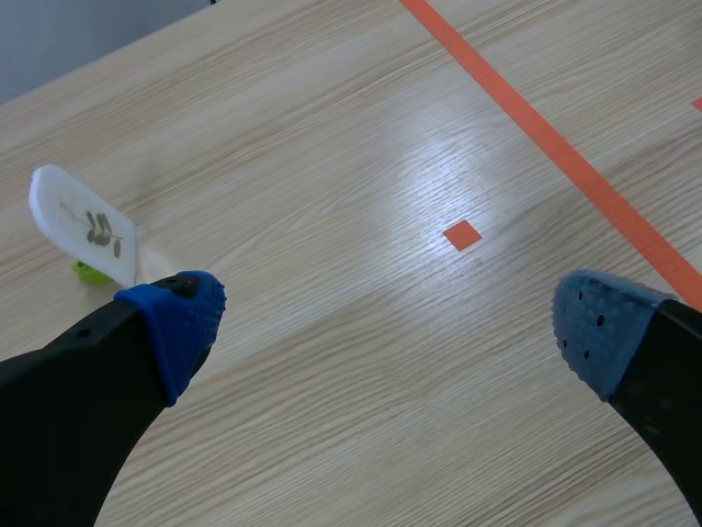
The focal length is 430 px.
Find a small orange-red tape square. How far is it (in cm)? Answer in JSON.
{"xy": [462, 235], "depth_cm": 31.5}
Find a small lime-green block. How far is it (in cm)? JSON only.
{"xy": [99, 279], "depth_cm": 34.8}
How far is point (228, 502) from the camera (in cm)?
27.2
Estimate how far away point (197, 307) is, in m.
0.098
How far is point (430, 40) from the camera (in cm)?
39.3
